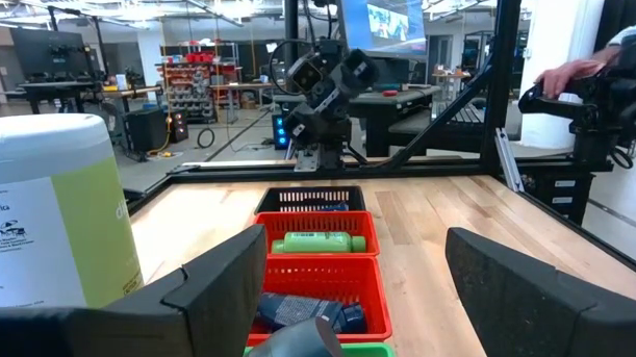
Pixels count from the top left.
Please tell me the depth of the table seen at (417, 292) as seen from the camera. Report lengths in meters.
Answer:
0.319 meters
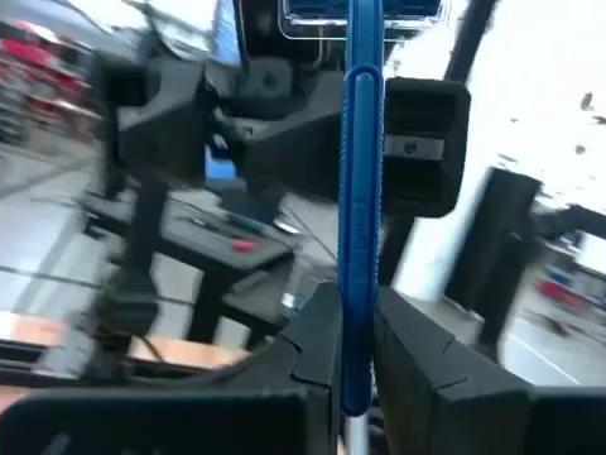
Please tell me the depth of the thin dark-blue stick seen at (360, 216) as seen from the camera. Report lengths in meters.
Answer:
0.100 meters
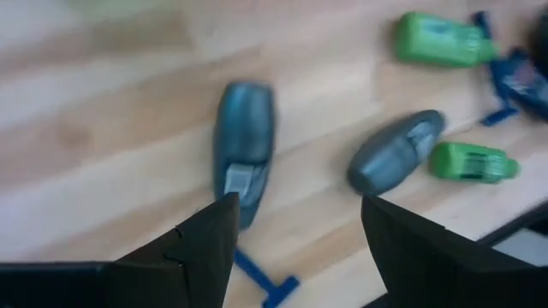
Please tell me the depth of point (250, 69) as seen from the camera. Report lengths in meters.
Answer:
0.217 meters
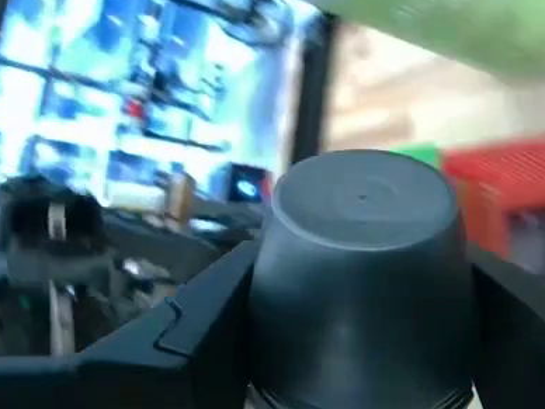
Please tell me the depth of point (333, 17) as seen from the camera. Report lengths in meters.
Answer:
0.677 meters
